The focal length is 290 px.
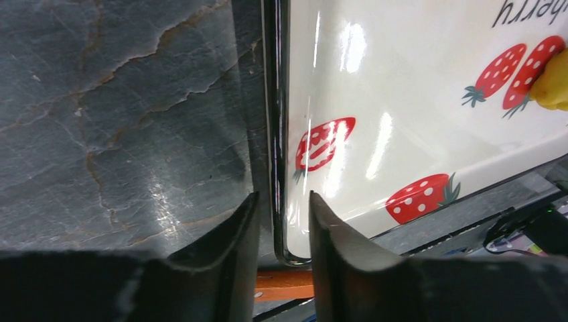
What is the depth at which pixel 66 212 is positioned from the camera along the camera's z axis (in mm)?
120

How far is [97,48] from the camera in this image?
0.086 metres

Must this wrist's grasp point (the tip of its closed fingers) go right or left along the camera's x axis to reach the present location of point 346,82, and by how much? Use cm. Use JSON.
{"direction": "right", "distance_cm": 2.8}

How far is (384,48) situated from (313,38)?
36mm

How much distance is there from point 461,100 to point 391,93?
0.062 m

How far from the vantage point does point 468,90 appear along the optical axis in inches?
6.86

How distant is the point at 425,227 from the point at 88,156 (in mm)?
327

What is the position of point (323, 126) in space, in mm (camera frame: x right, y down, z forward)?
(17, -18, 144)

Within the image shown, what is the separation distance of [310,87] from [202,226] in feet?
0.317

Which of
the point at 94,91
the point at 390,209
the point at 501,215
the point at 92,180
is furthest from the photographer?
the point at 501,215

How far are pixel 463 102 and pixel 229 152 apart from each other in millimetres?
149

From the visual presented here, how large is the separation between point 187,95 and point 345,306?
0.289ft

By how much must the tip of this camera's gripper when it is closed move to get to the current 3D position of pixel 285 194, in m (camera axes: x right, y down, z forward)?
(0.000, 0.000, 0.010)

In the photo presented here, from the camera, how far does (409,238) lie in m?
0.329

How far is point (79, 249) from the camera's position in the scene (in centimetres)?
13.7

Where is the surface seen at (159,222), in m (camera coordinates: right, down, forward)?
(-0.065, 0.030, 0.146)

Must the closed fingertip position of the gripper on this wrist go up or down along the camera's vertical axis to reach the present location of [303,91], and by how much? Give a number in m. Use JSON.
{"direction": "up", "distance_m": 0.049}

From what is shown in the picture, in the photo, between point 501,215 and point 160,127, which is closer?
point 160,127

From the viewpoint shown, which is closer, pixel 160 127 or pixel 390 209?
pixel 160 127

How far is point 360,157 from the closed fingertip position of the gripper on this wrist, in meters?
0.057

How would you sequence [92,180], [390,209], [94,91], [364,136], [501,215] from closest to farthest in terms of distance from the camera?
1. [94,91]
2. [92,180]
3. [364,136]
4. [390,209]
5. [501,215]

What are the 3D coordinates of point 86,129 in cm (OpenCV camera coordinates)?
(-7.1, -1.2, 10.0)

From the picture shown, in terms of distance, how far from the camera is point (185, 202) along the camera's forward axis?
144mm

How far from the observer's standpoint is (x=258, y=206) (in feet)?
0.443

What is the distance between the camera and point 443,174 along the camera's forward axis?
9.56 inches

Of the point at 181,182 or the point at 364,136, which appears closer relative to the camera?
the point at 181,182

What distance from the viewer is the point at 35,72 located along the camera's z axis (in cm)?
8.4
